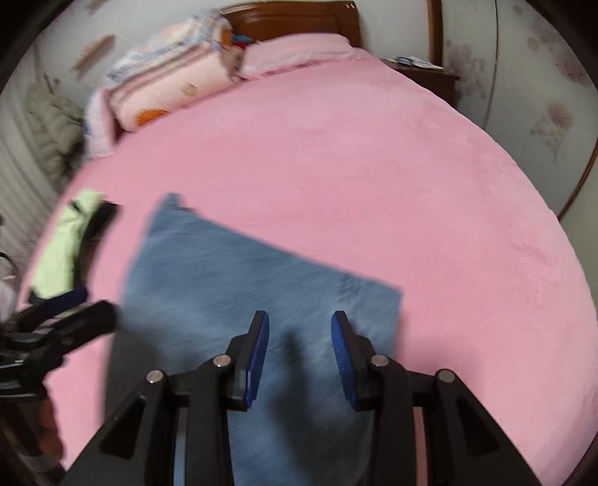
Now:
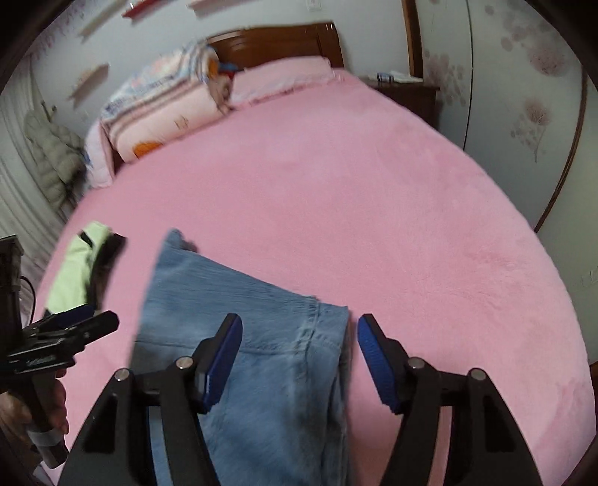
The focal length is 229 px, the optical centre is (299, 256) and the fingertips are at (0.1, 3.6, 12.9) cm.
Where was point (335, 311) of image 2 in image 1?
[382, 292]
